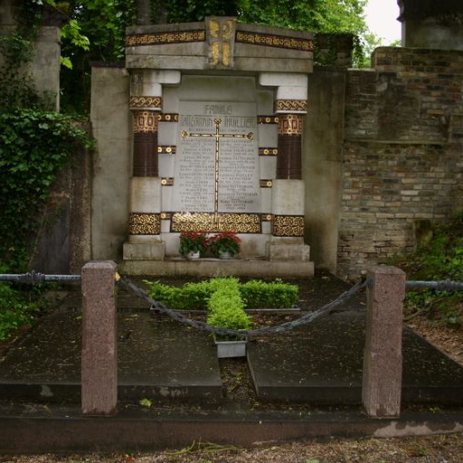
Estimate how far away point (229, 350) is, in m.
5.72
